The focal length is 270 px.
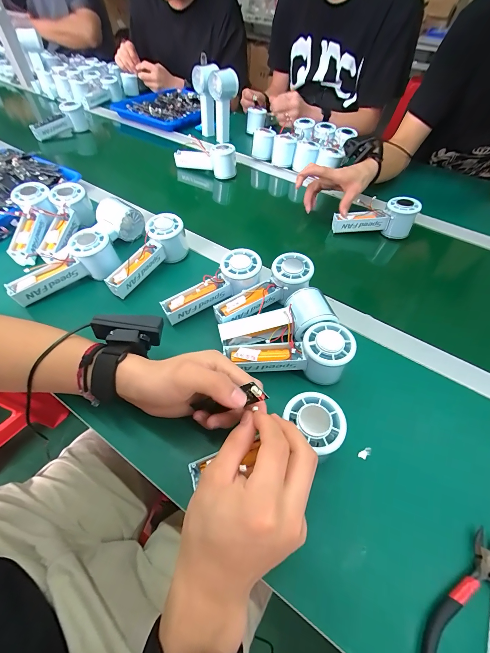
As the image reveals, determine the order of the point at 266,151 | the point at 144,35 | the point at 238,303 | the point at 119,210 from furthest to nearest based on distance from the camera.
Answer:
the point at 144,35, the point at 266,151, the point at 119,210, the point at 238,303

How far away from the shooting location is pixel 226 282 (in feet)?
1.258

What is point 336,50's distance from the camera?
831mm

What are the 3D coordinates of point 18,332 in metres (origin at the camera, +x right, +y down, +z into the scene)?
(-0.248, 0.007, 0.298)

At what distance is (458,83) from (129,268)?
2.446ft

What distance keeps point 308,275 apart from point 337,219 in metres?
0.235

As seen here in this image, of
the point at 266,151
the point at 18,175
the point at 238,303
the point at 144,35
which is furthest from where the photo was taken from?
the point at 144,35

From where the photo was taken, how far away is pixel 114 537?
1.303 ft

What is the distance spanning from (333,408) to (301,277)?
0.596 feet

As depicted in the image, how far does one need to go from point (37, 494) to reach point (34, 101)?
4.502 feet

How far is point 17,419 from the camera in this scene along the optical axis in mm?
886

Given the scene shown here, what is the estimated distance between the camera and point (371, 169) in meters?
0.526

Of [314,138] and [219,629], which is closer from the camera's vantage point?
[219,629]

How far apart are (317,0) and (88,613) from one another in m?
1.389

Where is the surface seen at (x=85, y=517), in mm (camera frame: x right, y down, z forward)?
(-228, 273, 390)

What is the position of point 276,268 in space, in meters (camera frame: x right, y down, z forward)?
(0.043, -0.081, 0.381)

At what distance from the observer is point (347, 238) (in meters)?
0.555

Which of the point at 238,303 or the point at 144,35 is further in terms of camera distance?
the point at 144,35

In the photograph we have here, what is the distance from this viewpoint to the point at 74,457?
445 mm

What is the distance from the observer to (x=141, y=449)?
0.948 ft

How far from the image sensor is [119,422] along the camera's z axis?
0.303 meters

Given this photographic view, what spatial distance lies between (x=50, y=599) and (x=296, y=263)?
19.36 inches

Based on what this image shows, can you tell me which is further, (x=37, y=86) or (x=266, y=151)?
(x=37, y=86)
